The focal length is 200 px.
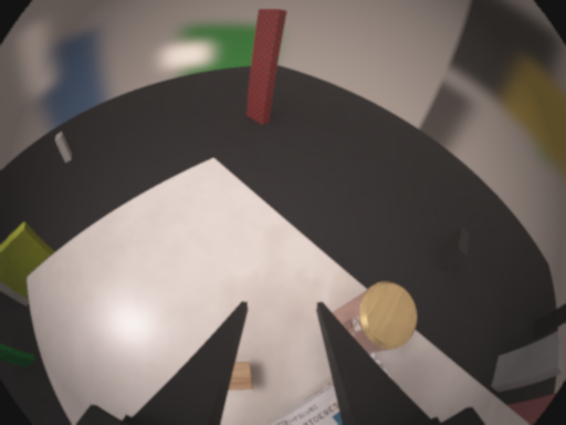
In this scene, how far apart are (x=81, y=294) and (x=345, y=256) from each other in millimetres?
1195

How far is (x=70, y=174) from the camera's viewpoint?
1.176 m

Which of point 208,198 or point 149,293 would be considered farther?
point 208,198

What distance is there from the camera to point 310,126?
2169 millimetres

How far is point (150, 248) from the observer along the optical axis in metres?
0.279

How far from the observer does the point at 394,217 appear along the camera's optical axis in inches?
56.81

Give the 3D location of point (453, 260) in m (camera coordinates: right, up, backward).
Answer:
(1.265, -0.356, -1.109)

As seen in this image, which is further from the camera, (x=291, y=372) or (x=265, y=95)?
(x=265, y=95)

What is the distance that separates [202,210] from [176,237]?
0.069 m

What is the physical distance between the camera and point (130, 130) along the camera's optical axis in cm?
171.0

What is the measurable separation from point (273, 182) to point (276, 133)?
745 mm

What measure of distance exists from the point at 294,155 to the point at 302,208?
0.608 metres

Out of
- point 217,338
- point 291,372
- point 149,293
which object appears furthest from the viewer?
point 149,293

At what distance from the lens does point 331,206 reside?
140.0 cm

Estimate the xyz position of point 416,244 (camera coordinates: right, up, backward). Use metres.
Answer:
(1.008, -0.238, -1.305)

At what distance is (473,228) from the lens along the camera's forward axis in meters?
1.591

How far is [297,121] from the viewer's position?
2216 mm
